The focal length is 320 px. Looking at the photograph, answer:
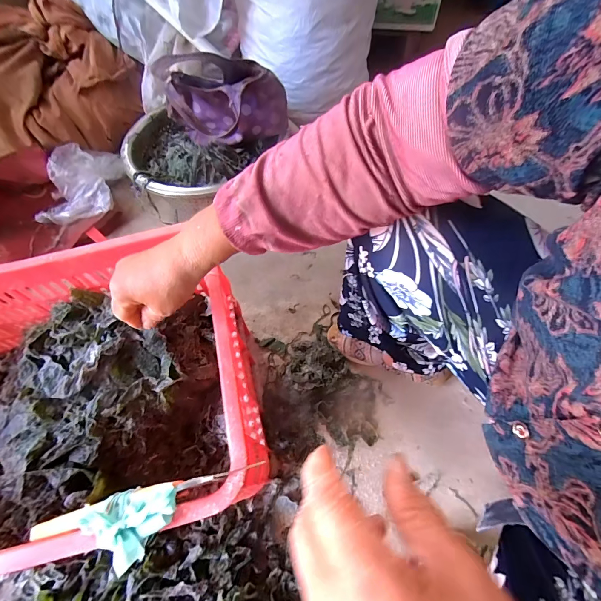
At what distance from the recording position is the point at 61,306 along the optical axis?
49.1 centimetres

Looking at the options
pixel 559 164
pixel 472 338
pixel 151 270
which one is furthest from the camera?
pixel 472 338

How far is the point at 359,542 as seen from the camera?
0.381 feet

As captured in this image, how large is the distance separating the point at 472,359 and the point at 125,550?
0.367 meters

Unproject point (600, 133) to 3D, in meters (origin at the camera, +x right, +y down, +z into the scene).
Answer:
(0.138, -0.077, 0.146)

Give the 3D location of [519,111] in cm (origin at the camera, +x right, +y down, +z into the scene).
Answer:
(11.2, -9.6, 16.1)

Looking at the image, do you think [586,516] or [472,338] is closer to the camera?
[586,516]

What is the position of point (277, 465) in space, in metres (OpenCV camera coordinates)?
(-0.040, 0.284, 0.546)

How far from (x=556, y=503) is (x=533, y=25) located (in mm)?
280

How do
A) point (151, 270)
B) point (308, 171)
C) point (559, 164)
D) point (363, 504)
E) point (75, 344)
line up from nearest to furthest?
point (559, 164) → point (308, 171) → point (151, 270) → point (75, 344) → point (363, 504)

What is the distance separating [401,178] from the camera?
0.790 ft

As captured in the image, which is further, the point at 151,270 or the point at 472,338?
the point at 472,338

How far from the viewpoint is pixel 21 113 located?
2.954ft

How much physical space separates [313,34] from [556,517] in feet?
3.269

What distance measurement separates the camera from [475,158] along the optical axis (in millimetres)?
195

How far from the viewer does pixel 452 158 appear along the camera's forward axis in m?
0.200

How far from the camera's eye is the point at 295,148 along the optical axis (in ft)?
0.811

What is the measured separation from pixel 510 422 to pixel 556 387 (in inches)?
2.36

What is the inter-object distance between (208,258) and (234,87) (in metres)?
0.556

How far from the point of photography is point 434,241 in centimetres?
29.7

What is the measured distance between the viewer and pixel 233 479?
287mm

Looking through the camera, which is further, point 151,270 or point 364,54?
point 364,54

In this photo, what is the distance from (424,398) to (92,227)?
0.895 metres
